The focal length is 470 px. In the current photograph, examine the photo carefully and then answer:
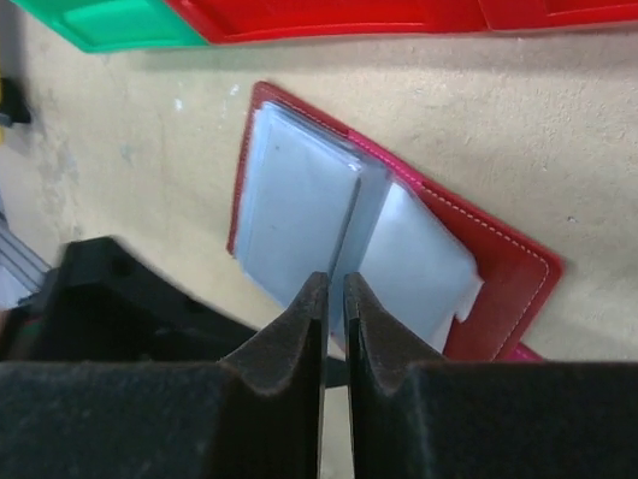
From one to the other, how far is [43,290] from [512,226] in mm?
157

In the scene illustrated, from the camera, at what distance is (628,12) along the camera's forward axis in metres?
0.10

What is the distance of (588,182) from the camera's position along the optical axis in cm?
14.4

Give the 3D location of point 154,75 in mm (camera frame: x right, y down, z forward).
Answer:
(-100, -100, 290)

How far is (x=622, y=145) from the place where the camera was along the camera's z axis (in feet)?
0.44

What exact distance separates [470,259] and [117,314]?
0.13 meters

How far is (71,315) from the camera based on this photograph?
0.504 ft

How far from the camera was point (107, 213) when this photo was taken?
0.40 metres

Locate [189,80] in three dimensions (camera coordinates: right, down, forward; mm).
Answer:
(-73, -90, 267)

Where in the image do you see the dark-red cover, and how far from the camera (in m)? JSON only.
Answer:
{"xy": [512, 284], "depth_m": 0.170}

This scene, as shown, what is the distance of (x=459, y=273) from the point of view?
172 millimetres

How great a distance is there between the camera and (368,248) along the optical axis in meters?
0.20

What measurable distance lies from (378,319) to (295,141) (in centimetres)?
12.0

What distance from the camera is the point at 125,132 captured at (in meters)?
0.34

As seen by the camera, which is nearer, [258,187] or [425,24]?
[425,24]

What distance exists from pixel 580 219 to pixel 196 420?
150 millimetres

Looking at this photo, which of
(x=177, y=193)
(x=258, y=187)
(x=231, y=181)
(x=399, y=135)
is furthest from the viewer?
(x=177, y=193)

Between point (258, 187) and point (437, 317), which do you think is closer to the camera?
point (437, 317)
